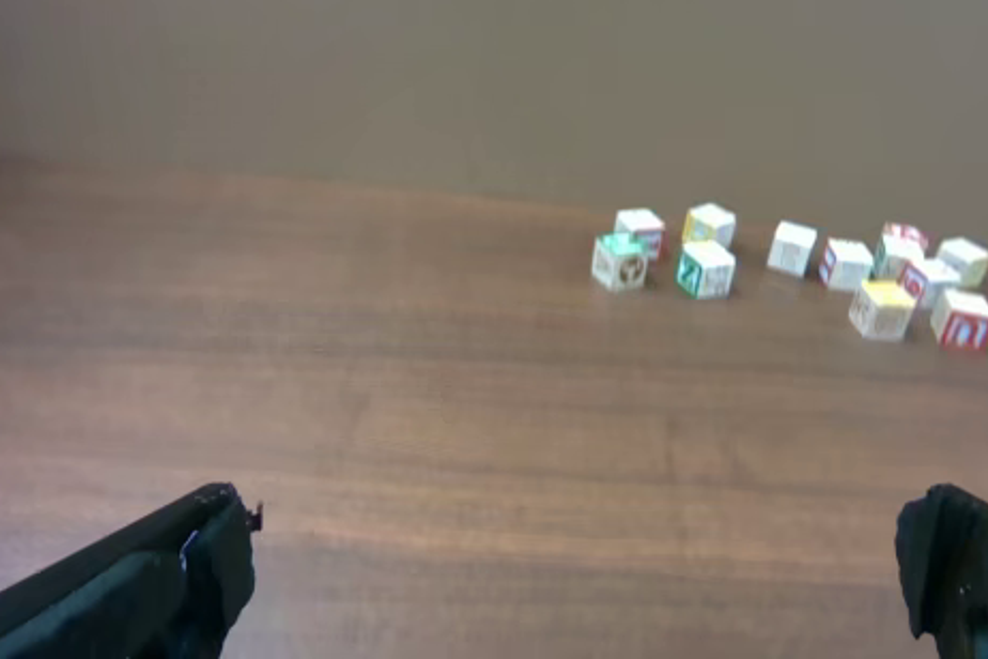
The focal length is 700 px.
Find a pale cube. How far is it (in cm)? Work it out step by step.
Location: (619, 251)
Edge pixels: (620, 234), (620, 289)
Size in pixels = 289 − 234 = 55 px
Physical size ≈ 4.0 cm
Depth = focal length × physical size / size in pixels = 700 × 4.0 / 55 = 50.9 cm
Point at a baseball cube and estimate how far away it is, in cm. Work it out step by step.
Location: (704, 262)
Edge pixels: (705, 242), (705, 298)
Size in pixels = 298 − 242 = 56 px
Physical size ≈ 4.1 cm
Depth = focal length × physical size / size in pixels = 700 × 4.1 / 56 = 51.2 cm
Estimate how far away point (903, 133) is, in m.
0.605
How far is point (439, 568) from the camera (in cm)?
28.7
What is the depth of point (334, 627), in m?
0.258
